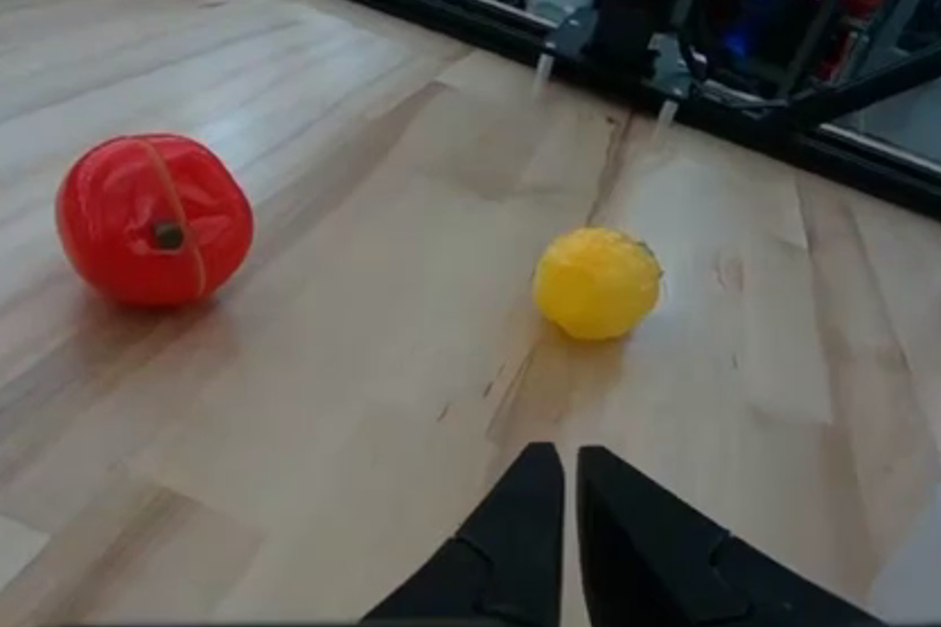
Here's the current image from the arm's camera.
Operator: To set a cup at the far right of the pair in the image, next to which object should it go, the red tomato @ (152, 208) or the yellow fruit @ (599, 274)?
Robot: the yellow fruit
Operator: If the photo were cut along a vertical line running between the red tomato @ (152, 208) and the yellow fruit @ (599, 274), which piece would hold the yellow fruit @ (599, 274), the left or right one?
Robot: right
